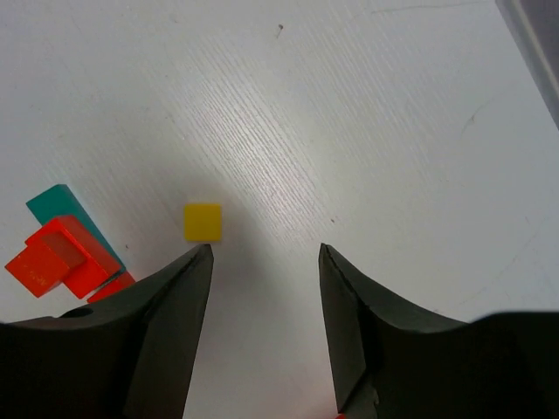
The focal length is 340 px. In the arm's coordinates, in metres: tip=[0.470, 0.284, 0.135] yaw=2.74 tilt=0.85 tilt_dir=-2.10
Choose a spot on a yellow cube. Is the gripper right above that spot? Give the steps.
Yellow cube: at (203, 217)
Spot straight below the gripper: (248, 229)
Gap right in the picture ≈ -0.033 m
Gap up in the picture ≈ 0.010 m
Picture right, in the arm's axes = (cos(yaw), sin(yaw)) = (cos(2.74), sin(2.74)) = (-0.920, 0.391)
Picture up, in the arm's axes = (-sin(yaw), cos(yaw)) = (-0.391, -0.920)
Move = gap right · picture right + gap up · picture up = -0.033 · (-0.920, 0.391) + 0.010 · (-0.391, -0.920) = (0.026, -0.022) m
Target = tip + move = (0.470, 0.284) + (0.026, -0.022) = (0.496, 0.262) m
Distance to move = √(0.026² + (-0.022)²) = 0.034 m
Lined up (within 0.02 m)? 0.034 ≥ 0.02, so no
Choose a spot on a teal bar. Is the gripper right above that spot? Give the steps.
Teal bar: at (57, 201)
Spot straight below the gripper: (248, 229)
Gap right in the picture ≈ -0.133 m
Gap up in the picture ≈ 0.021 m
Picture right, in the arm's axes = (cos(yaw), sin(yaw)) = (cos(2.74), sin(2.74)) = (-0.920, 0.391)
Picture up, in the arm's axes = (-sin(yaw), cos(yaw)) = (-0.391, -0.920)
Move = gap right · picture right + gap up · picture up = -0.133 · (-0.920, 0.391) + 0.021 · (-0.391, -0.920) = (0.114, -0.071) m
Target = tip + move = (0.470, 0.284) + (0.114, -0.071) = (0.584, 0.213) m
Distance to move = √(0.114² + (-0.071)²) = 0.134 m
Lined up (within 0.02 m)? 0.134 ≥ 0.02, so no
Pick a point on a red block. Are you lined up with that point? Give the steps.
Red block: at (100, 266)
Spot straight below the gripper: (248, 229)
Gap right in the picture ≈ -0.097 m
Gap up in the picture ≈ -0.020 m
Picture right, in the arm's axes = (cos(yaw), sin(yaw)) = (cos(2.74), sin(2.74)) = (-0.920, 0.391)
Picture up, in the arm's axes = (-sin(yaw), cos(yaw)) = (-0.391, -0.920)
Move = gap right · picture right + gap up · picture up = -0.097 · (-0.920, 0.391) + (-0.020) · (-0.391, -0.920) = (0.097, -0.020) m
Target = tip + move = (0.470, 0.284) + (0.097, -0.020) = (0.567, 0.264) m
Distance to move = √(0.097² + (-0.020)²) = 0.099 m
Lined up (within 0.02 m)? 0.099 ≥ 0.02, so no
